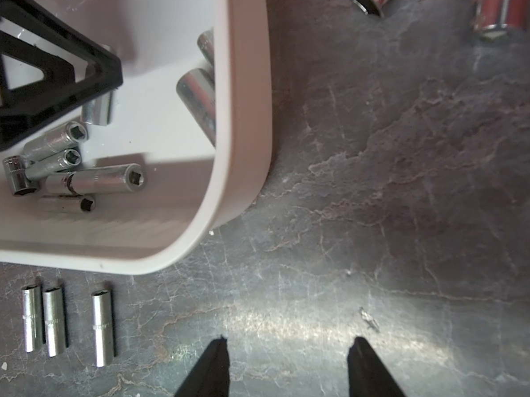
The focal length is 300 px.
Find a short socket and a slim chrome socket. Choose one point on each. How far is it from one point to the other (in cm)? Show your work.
Short socket: at (63, 138), depth ≈ 20.0 cm
Slim chrome socket: at (101, 298), depth ≈ 20.5 cm
Difference in the image plane ≈ 10.4 cm
Depth difference = 20.5 - 20.0 = 0.5 cm
Total distance = √(difference in the image plane² + depth difference²) = √(10.4² + 0.5²) = 10.4 cm
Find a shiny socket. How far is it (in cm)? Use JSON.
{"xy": [196, 86], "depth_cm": 15.7}
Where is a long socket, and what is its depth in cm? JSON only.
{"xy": [54, 300], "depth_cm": 22.5}
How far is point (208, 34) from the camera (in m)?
0.164
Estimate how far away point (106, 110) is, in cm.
19.9
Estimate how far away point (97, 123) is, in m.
0.200
